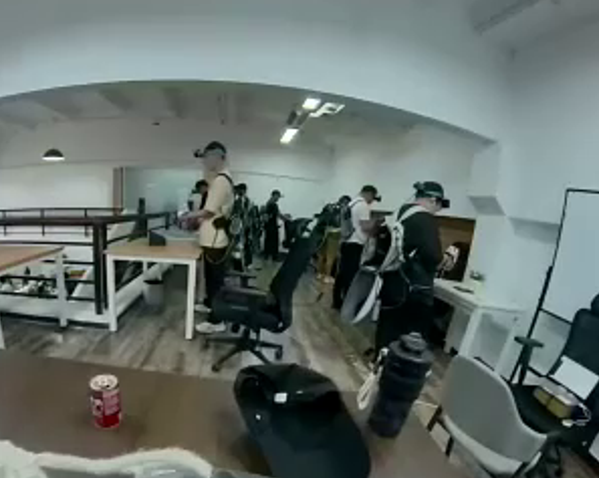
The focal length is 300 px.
(1) Tell me the distance from the camera to the surface at column 89, row 327. Answer in m.
Solution: 2.15
(2) What's the distance from my viewpoint to the surface at column 218, row 303 in m?
Solution: 2.08
(3) I'd like the distance from the camera to the surface at column 400, row 79. Answer in m.
Solution: 2.53
(4) Tell me the distance from the camera to the surface at column 333, row 299. Answer in m.
Solution: 4.05
(5) What's the range from the camera to the surface at column 107, row 251 in m?
Solution: 2.17
